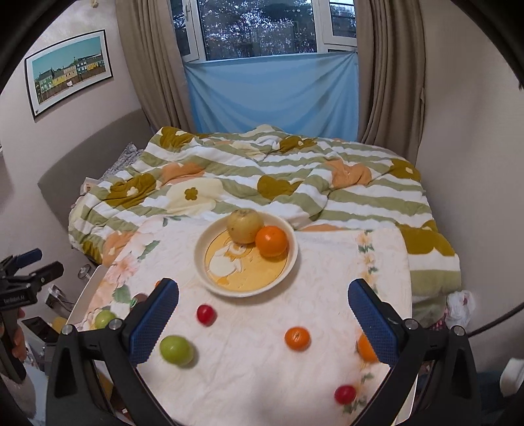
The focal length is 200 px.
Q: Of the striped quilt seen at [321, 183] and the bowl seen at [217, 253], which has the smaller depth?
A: The bowl is nearer.
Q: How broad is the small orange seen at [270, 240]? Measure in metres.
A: Close to 0.058 m.
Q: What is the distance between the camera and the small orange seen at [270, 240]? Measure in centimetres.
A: Roughly 35.3 cm from the viewpoint.
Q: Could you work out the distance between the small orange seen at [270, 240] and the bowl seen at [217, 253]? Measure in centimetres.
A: About 11.8 cm, straight-line.
